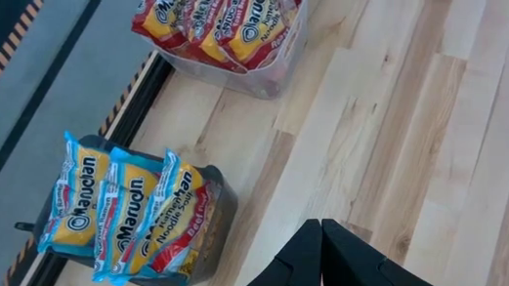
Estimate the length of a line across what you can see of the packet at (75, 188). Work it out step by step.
True size ~ 11.6 cm
Edges: (64, 253), (83, 146)
Apparent size = sqrt((83 - 64)**2 + (253 - 146)**2) = 109 px
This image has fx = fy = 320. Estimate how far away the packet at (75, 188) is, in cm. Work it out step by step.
Distance = focal length * true size / apparent size = 320 * 11.6 / 109 = 34.1 cm
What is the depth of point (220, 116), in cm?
45.2
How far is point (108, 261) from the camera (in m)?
0.301
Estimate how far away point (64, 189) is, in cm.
34.6
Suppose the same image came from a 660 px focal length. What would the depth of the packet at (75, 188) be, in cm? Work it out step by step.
Distance = focal length * true size / apparent size = 660 * 11.6 / 109 = 70.2 cm
